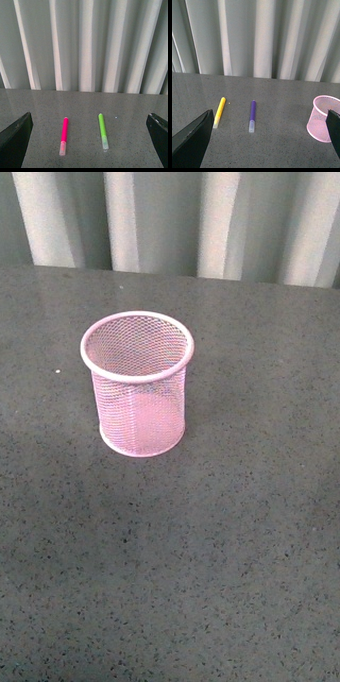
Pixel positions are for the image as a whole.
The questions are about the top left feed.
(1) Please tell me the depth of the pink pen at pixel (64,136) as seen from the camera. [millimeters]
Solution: 399 millimetres
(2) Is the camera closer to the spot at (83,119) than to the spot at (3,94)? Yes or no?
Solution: yes
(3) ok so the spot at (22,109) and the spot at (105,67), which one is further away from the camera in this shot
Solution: the spot at (105,67)
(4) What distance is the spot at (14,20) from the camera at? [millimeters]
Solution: 530 millimetres
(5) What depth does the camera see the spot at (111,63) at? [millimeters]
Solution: 577 millimetres
